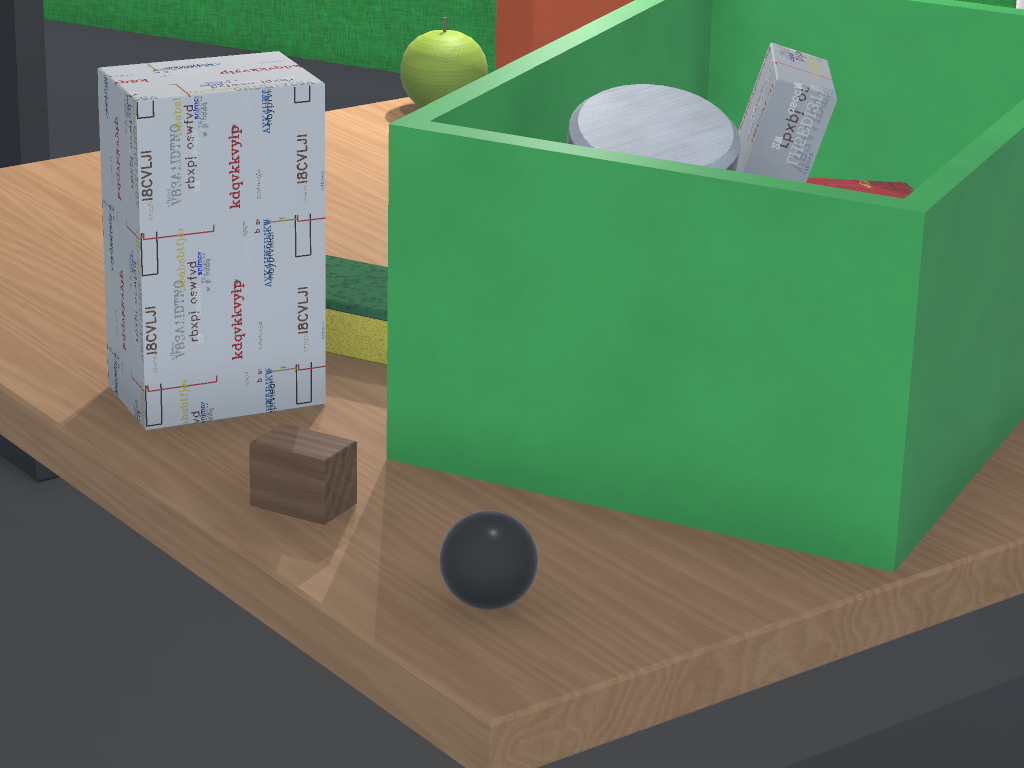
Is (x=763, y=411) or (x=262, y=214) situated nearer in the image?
(x=763, y=411)

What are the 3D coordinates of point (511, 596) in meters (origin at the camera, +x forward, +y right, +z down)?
(1.130, 0.000, 0.091)

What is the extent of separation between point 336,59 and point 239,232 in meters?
3.11

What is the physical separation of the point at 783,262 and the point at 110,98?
0.35 meters

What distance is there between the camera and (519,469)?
1.26 m

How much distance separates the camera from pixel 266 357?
1.33 m

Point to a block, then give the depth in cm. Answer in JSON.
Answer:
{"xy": [303, 473], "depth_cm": 121.6}

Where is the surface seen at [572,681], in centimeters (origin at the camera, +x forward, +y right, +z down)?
(108.6, 2.5, 12.2)

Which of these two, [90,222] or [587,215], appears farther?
[90,222]

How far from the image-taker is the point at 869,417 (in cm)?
116.9

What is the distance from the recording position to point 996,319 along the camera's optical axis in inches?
50.12

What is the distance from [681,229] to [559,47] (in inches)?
8.71

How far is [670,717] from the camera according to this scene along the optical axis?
1.12 m

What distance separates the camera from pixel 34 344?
142.6cm

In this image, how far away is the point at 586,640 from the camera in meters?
1.12

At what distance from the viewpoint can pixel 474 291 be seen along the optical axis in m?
1.24

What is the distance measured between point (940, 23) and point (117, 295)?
1.603 feet

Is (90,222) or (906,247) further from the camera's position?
(90,222)
